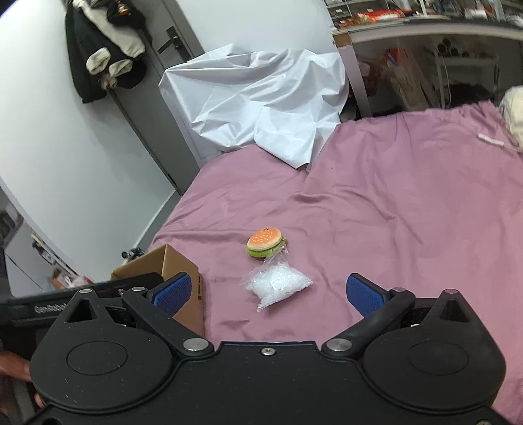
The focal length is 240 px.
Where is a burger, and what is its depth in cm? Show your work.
Position in the image: (265, 242)
Edges: (247, 253), (281, 233)
Size in the image = √((281 − 247)² + (253 − 233)²) = 39 px
Physical size ≈ 6.1 cm
Distance from the camera = focal length × physical size ÷ size in the image = 240 × 6.1 ÷ 39 = 37.5 cm
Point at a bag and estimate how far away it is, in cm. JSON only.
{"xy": [277, 284], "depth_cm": 29.7}
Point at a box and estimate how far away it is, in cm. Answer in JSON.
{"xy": [183, 265], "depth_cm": 35.7}
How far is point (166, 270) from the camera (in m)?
0.313
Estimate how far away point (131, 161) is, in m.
1.424
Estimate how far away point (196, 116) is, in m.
0.730
